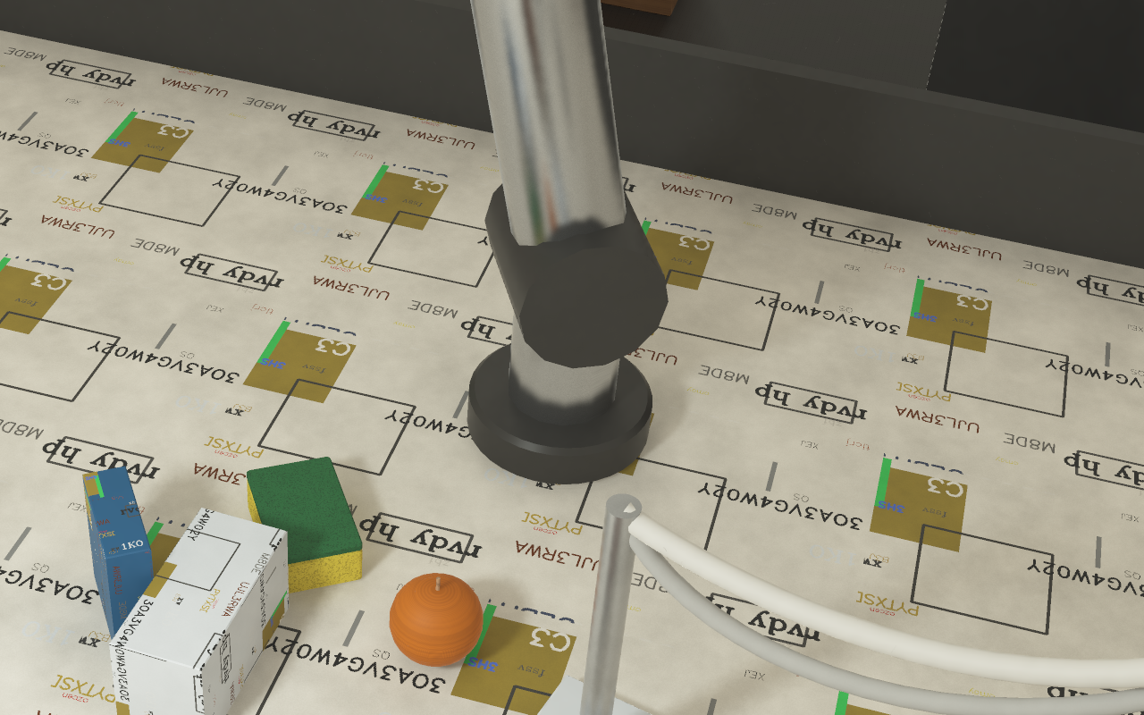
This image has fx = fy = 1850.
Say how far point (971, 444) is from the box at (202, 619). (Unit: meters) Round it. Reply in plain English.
About 0.6m.
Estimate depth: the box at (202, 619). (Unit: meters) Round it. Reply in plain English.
1.1m, roughly.
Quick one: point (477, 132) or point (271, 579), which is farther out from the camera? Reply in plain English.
It would be point (477, 132).
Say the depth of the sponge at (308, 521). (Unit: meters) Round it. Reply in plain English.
The sponge at (308, 521) sits about 1.2m away.
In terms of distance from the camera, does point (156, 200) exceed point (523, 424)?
yes
